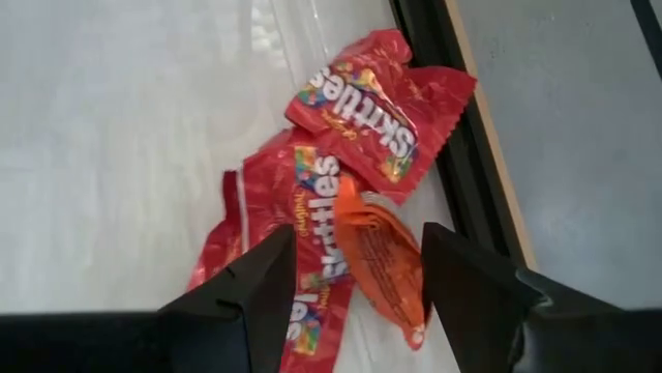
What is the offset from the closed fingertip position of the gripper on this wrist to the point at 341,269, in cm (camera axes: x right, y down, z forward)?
(-0.6, 1.6, 3.1)

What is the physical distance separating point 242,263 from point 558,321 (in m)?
0.061

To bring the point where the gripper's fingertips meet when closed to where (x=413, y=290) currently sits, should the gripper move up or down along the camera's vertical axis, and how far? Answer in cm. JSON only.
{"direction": "down", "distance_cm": 2.2}

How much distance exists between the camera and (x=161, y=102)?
6.66 inches

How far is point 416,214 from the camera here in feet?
0.559

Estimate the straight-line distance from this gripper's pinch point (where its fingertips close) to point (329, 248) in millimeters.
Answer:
31

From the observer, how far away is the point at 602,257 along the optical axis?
6.75 inches

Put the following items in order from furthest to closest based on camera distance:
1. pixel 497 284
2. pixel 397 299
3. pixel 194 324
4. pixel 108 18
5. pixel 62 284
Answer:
pixel 108 18 → pixel 62 284 → pixel 397 299 → pixel 497 284 → pixel 194 324

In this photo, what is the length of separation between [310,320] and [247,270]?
0.089 metres

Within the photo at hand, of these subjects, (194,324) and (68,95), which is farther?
(68,95)

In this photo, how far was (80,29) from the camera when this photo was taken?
172 millimetres

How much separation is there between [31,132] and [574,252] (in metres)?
0.276

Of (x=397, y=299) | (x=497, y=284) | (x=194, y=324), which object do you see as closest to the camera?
(x=194, y=324)

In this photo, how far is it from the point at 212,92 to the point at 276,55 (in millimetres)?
39

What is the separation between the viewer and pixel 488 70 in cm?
17.7

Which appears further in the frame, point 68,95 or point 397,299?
point 68,95

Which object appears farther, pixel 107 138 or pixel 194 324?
pixel 107 138

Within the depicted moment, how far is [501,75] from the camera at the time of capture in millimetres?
178

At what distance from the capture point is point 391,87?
150mm

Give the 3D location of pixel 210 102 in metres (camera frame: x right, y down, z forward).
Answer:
(-0.061, -0.043, 0.171)

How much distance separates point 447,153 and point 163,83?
0.483 ft

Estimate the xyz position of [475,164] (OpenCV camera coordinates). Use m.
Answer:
(0.070, -0.011, 0.162)

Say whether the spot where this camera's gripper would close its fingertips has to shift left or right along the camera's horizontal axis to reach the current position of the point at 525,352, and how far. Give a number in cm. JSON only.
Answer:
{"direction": "right", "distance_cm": 2.4}

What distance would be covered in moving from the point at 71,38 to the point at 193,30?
0.061 m

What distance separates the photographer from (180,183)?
0.164 m

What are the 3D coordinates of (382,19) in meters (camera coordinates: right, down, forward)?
(0.028, -0.091, 0.184)

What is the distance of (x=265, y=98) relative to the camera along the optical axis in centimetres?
17.3
